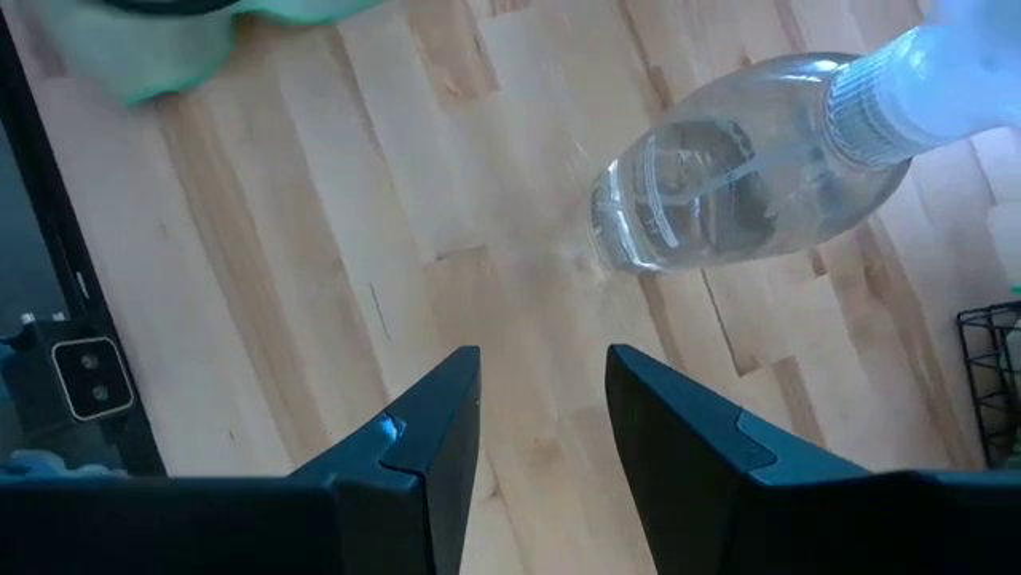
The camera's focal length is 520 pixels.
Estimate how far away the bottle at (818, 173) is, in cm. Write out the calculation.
Real size ≈ 6.6 cm
Endpoints: (791, 55), (833, 237)
Size in pixels = √((833 − 791)² + (237 − 55)²) = 187 px
Depth = focal length × real size ÷ size in pixels = 520 × 6.6 ÷ 187 = 18.4 cm
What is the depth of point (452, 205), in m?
0.337
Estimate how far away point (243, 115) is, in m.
0.327
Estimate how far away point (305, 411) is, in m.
0.323
